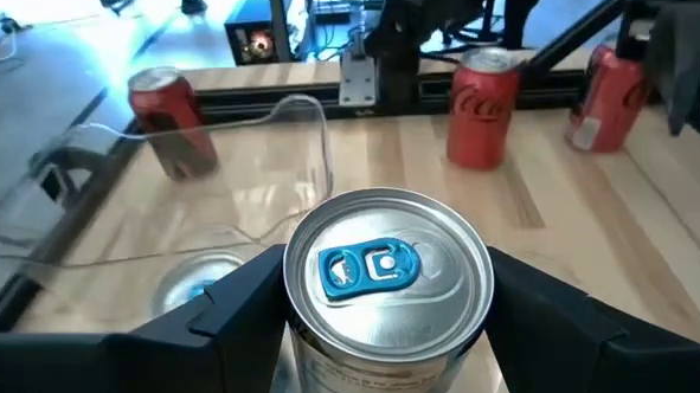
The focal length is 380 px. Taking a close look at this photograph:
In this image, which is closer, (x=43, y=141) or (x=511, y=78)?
(x=511, y=78)

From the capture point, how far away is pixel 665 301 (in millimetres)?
313

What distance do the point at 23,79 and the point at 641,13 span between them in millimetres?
3653

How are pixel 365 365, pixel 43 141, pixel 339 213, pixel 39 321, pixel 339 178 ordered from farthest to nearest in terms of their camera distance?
pixel 43 141 > pixel 339 178 > pixel 39 321 > pixel 339 213 > pixel 365 365

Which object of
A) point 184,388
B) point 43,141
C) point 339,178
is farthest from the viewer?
point 43,141

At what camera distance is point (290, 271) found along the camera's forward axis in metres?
0.091

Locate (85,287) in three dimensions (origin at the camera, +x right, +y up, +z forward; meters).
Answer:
(-0.253, -0.087, 0.363)

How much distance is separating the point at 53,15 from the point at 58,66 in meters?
1.039

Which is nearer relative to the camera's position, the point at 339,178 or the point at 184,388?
the point at 184,388

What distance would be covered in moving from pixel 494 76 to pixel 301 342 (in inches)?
13.64

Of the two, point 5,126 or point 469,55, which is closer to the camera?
point 469,55

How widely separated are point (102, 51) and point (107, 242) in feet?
11.067

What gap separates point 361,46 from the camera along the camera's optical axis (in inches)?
23.40

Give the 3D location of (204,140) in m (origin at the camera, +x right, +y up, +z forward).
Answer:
(-0.171, 0.066, 0.450)

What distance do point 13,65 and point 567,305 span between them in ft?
13.319

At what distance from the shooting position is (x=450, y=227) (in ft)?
0.330

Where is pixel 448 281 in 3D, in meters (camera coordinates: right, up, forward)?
(0.023, -0.020, 0.089)

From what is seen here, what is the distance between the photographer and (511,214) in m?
0.393

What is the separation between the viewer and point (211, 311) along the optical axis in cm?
6.6

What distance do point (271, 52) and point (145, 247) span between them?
5.787ft

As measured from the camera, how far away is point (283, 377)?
0.245m

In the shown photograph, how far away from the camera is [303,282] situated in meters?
0.090

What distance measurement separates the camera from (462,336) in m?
0.081
